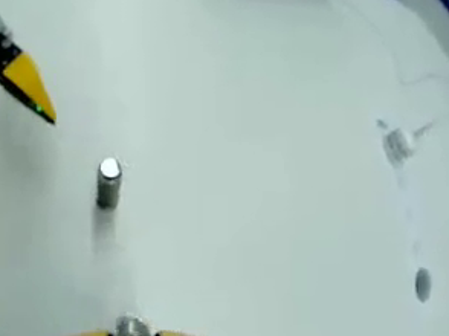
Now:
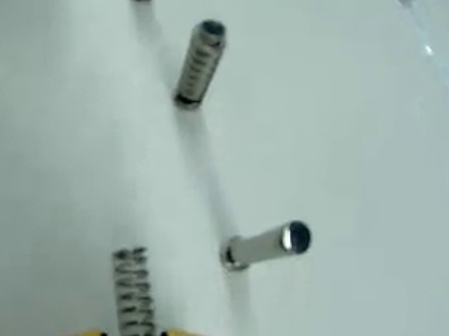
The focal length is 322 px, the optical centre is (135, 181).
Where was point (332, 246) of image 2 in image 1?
out of view
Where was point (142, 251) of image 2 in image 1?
out of view
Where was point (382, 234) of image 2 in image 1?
out of view
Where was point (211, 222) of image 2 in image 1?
out of view
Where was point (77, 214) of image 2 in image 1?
out of view
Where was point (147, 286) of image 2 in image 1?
out of view
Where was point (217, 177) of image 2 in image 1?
out of view
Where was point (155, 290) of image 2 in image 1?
out of view
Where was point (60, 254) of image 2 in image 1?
out of view
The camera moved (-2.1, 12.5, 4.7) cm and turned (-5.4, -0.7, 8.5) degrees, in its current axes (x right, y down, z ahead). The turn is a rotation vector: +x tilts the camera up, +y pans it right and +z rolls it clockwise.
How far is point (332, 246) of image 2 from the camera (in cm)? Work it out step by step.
In image 1: out of view, so can't triangulate
Depth by eye ~ 14.9 cm
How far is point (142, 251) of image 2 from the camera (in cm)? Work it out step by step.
In image 1: out of view, so can't triangulate
Depth by eye ~ 14.4 cm
